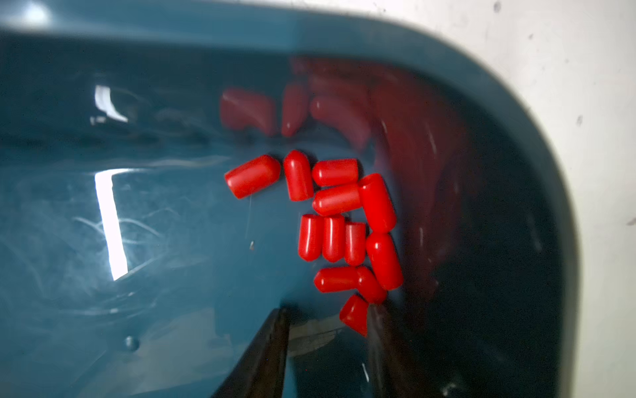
**What's the distance from my viewpoint to pixel (544, 89)? (Unit: centimetres) Round it.**
12

**Depth comparison between pixel (162, 276) and pixel (344, 382): which is farther?**
pixel (344, 382)

**the depth at pixel (347, 241)? (Unit: centimetres) Round it.**
10

**What distance separates pixel (162, 276) from pixel (347, 241)? (Unit: centimetres) Round it.**
8

**Pixel (326, 215): more than 12cm from the lens or not? Reply YES or NO.**
NO

**Roughly how far is pixel (70, 314) from pixel (271, 169) in the actual scene? (Unit: centimetres) Round it.**
9

**Less than 20cm from the camera: is that where pixel (70, 314) is? Reply YES or NO.**
YES

**Is the separation between pixel (271, 169) and the camera under 12cm? Reply YES or NO.**
YES

